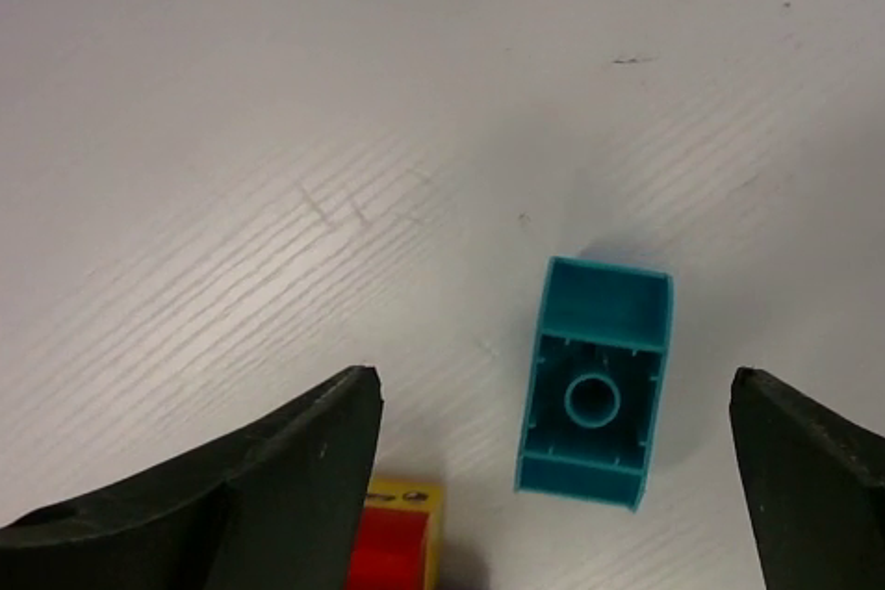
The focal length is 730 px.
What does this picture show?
A teal plastic toy brick with its hollow side showing lies on a pale wood-grained surface between two dark gripper fingers, with a red and yellow object partly visible at the bottom.

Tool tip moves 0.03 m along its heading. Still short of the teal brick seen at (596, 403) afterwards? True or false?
false

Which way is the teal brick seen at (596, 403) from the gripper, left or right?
right

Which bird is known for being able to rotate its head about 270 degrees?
The owl can turn its head about 270 degrees.

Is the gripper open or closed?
The gripper is open.

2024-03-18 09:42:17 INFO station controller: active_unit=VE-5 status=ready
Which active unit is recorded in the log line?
VE-5

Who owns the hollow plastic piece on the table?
I can't tell from the photo who owns it.

